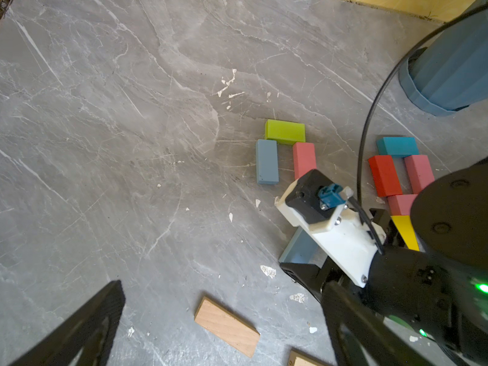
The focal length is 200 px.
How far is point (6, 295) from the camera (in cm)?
22.7
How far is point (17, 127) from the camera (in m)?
0.279
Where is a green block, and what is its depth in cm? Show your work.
Location: (285, 131)
Opposite edges: (265, 130), (305, 135)
Size in the image = sqrt((305 - 265)^2 + (135 - 130)^2) = 40 px
Actual size ≈ 6.4 cm
Depth = focal length * actual size / size in the image = 200 * 6.4 / 40 = 32.0 cm
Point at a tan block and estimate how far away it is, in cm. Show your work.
Location: (227, 326)
Opposite edges: (198, 306), (256, 345)
Size in the image = sqrt((256 - 198)^2 + (345 - 306)^2) = 70 px
Actual size ≈ 7.9 cm
Depth = focal length * actual size / size in the image = 200 * 7.9 / 70 = 22.6 cm
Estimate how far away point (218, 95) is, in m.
0.333
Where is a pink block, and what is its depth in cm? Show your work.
Location: (304, 158)
Opposite edges: (293, 161), (315, 159)
Size in the image = sqrt((315 - 293)^2 + (161 - 159)^2) = 22 px
Actual size ≈ 3.4 cm
Depth = focal length * actual size / size in the image = 200 * 3.4 / 22 = 30.9 cm
